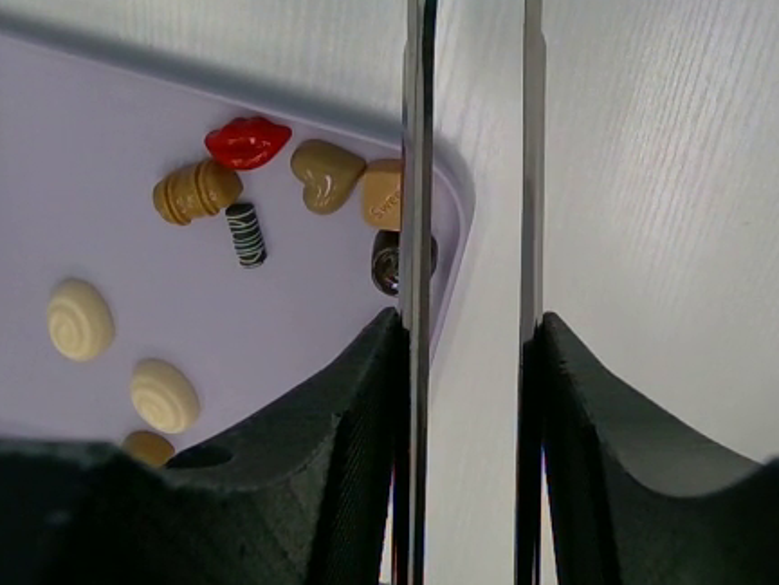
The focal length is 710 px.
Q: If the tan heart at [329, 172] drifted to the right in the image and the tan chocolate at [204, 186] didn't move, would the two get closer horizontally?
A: No.
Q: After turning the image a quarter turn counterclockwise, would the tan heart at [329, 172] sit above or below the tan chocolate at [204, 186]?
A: Above.
